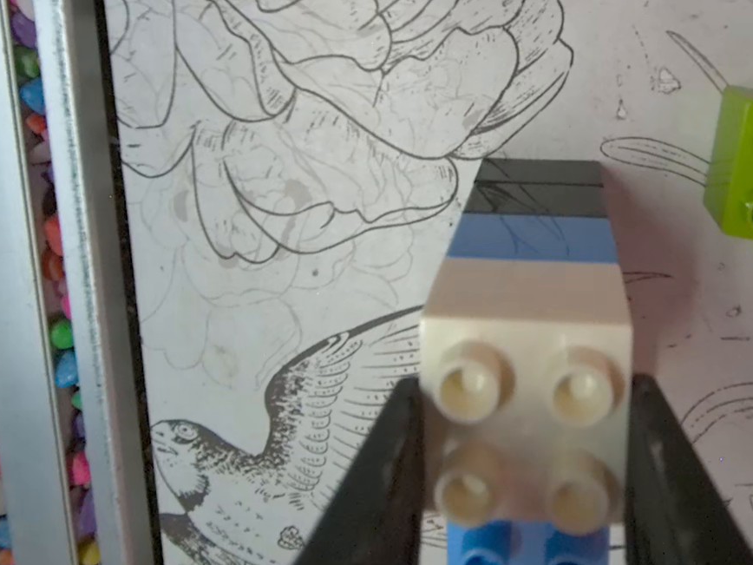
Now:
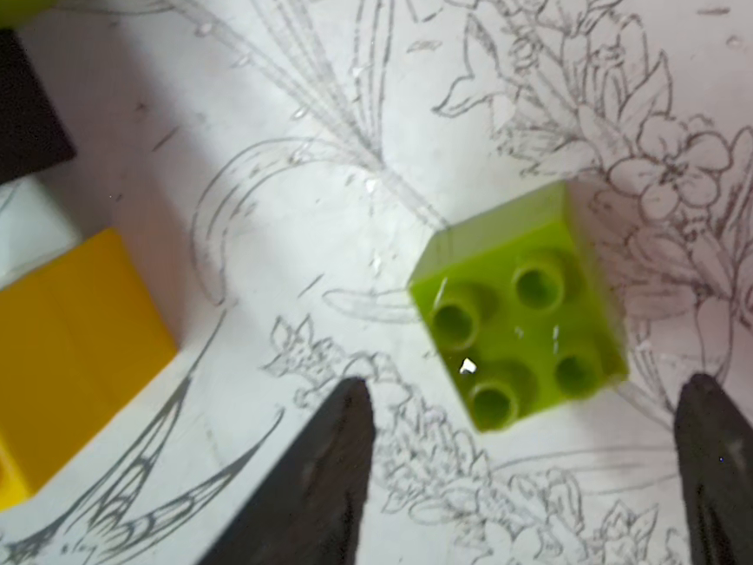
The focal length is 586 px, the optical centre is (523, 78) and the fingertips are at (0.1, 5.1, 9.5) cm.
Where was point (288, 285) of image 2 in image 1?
[735, 474]
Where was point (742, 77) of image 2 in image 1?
out of view
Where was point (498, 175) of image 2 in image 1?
out of view
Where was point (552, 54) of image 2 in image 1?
out of view
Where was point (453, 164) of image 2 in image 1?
out of view
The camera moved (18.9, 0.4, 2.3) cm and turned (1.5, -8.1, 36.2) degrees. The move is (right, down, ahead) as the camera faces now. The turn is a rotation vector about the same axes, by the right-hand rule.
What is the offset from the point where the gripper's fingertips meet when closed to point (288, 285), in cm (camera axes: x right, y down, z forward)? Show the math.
In image 1: (735, 474)
Lens distortion: small
Without the rotation = (735, 474) rotated by (-1.5, 8.1, -36.2) degrees = (1060, 282)
Disparity in x = 1060 - 288 = 772 px
Pixels from centre = 1060 - 523 = 537 px
Depth = (focal length * move right - pixels from centre * move ahead) / disparity = (586 * 18.9 - 537 * 2.3) / 772 = (11075.4 - 1235.1) / 772 = 9840.3 / 772 = 12.7 cm
Right of the camera: about -5.1 cm
Down from the camera: about 4.2 cm
From the fingertips = (right, down, depth) - fingertips = (-5.1, 4.2, 12.7) - (0.1, 5.1, 9.5) = (-5.2, -0.9, 3.2) cm
Would the fingertips close on that exact spot? no
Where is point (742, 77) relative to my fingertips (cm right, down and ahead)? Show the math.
In image 1: out of view, so can't triangulate
Depth: about 11.5 cm
Right of the camera = (x - centre x) * depth / focal length = (742 - 523) * 11.5 / 586 = 4.3 cm
Down from the camera = (y - centre y) * depth / focal length = (77 - 78) * 11.5 / 586 = 0.0 cm
From the fingertips = (right, down, depth) - fingertips = (4.3, 0.0, 11.5) - (0.1, 5.1, 9.5) = (4.2, -5.1, 2.0) cm
Would the fingertips close on that exact spot? no
